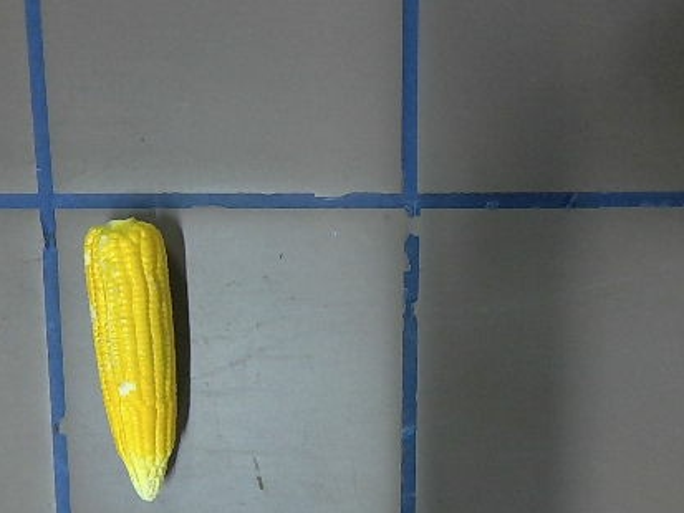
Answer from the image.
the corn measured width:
0.048 m
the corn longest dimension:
0.186 m
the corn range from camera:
0.468 m
